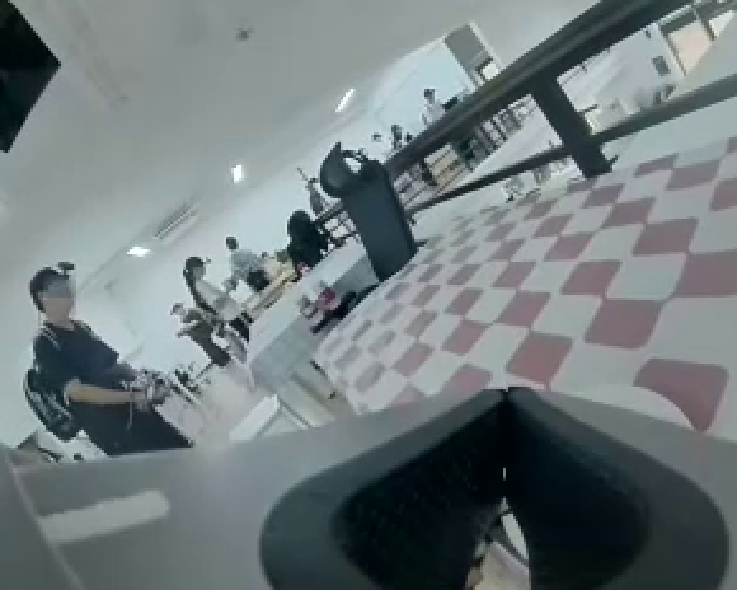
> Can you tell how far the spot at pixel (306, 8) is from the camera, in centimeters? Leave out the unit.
453.9
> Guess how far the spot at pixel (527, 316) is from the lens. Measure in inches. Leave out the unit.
20.9
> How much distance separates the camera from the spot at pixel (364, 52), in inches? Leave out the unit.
198.5
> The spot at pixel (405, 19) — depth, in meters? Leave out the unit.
4.840
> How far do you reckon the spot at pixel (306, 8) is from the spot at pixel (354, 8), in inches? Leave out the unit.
26.8
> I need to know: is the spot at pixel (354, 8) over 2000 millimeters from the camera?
Yes
